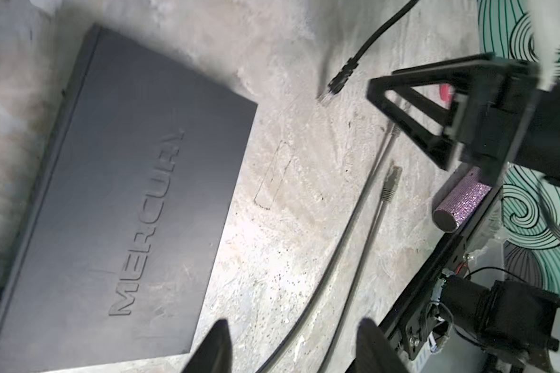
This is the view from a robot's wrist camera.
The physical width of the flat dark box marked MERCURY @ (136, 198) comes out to 10.3 centimeters.
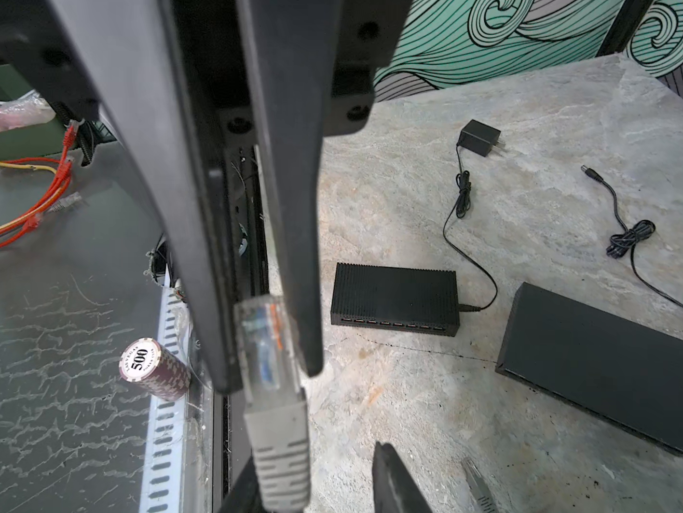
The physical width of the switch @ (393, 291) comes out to 6.9 centimeters.
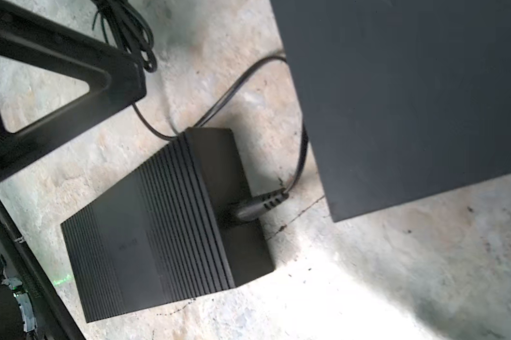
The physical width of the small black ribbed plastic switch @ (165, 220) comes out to 6.4 centimeters.
